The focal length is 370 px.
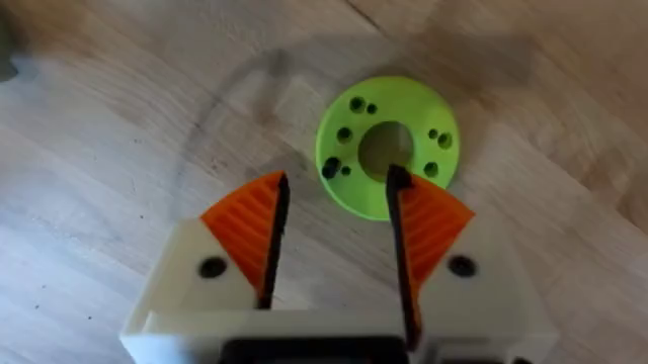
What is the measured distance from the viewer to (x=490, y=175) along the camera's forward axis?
0.260 metres

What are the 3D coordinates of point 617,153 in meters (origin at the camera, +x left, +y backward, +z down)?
(-0.204, -0.261, -0.017)

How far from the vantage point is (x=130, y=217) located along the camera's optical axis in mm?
254

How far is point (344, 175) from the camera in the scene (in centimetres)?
23.7

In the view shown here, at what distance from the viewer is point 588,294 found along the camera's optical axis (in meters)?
0.280

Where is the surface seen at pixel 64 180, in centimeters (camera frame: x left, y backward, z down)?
(17.6, -24.7, 0.2)

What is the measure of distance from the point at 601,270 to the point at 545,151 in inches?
4.12

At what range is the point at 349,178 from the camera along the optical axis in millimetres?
236

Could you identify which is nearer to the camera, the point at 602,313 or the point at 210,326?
the point at 210,326

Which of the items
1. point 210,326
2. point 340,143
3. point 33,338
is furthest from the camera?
point 33,338

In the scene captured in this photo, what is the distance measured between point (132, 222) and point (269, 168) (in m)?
0.102

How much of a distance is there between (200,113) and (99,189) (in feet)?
0.283

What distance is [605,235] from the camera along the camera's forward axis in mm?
272

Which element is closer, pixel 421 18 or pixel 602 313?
pixel 421 18

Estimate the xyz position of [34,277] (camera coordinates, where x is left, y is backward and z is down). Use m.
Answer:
(0.204, -0.257, 0.070)

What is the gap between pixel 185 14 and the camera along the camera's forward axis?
0.233 meters

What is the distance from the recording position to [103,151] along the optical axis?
24.5 cm

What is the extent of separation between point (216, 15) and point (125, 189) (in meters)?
0.130

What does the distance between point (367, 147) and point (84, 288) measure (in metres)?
0.221

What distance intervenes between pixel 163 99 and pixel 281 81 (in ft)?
0.256

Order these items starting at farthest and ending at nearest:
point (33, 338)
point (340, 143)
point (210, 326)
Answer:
point (33, 338)
point (340, 143)
point (210, 326)

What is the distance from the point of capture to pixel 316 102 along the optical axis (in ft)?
0.807

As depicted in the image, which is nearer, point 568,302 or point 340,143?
point 340,143
